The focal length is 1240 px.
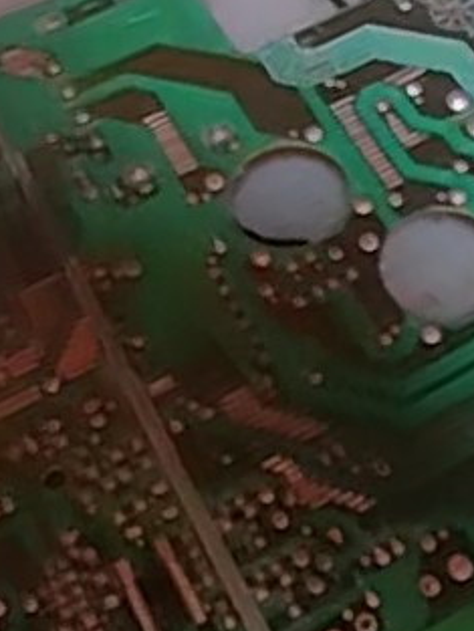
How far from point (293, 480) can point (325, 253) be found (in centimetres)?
4.4

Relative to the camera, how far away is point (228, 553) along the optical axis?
0.21 m

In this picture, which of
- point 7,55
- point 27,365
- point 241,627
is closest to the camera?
point 241,627

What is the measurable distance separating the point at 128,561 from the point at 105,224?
66 millimetres

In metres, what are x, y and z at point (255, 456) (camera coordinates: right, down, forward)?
(0.003, 0.024, 0.221)

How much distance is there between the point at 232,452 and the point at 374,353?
3.1cm

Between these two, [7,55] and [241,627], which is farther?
[7,55]

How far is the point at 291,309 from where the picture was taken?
0.757 feet

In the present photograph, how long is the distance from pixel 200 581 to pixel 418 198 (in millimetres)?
82

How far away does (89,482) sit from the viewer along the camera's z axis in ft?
0.73

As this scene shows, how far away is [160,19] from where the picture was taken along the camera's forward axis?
0.873 feet

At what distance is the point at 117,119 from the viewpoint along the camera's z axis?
0.839 ft

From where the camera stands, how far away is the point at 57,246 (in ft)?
0.80

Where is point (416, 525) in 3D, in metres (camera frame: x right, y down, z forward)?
(0.030, 0.035, 0.212)

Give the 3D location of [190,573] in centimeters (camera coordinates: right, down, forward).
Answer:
(-0.7, 4.3, 21.5)

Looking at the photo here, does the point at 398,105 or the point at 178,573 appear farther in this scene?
the point at 398,105

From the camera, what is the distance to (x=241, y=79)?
257 millimetres

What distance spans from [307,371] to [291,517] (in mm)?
26

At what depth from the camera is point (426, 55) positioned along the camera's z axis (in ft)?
0.83

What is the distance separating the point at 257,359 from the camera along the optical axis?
228 mm

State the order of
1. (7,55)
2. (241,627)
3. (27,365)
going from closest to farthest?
(241,627)
(27,365)
(7,55)

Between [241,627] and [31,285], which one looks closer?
[241,627]

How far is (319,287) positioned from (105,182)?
0.05 m
